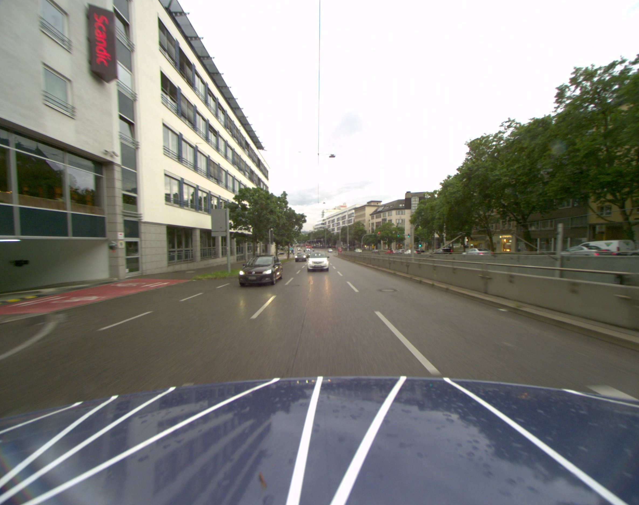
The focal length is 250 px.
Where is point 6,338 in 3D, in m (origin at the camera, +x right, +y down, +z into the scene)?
(-6.44, 1.76, 5.09)

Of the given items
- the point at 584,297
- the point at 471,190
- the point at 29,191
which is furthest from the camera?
the point at 471,190

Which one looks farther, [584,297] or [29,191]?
[29,191]

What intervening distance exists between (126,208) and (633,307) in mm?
19271

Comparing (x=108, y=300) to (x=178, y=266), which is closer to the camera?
(x=108, y=300)

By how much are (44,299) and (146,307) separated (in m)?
5.09

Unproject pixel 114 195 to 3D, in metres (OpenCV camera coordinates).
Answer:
(-10.93, -3.03, 13.23)

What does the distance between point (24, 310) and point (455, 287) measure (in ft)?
46.5

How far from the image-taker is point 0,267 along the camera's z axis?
13518mm

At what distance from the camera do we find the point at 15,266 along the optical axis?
44.0 ft

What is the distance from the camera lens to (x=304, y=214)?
111 ft

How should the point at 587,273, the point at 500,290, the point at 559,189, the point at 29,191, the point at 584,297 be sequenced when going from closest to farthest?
the point at 584,297 < the point at 500,290 < the point at 587,273 < the point at 29,191 < the point at 559,189

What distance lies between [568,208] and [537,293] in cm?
4363

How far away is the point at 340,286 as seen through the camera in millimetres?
11637

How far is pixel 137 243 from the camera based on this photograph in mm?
14836

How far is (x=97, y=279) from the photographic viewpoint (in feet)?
44.4

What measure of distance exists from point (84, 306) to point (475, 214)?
5333 centimetres

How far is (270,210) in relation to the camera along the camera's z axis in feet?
63.2

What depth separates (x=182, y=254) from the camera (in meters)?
19.7

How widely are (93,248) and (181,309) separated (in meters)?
10.1

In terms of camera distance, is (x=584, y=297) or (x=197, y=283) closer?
(x=584, y=297)

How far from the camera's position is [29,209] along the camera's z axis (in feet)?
32.1

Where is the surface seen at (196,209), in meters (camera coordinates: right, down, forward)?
(-10.93, -3.76, 21.89)
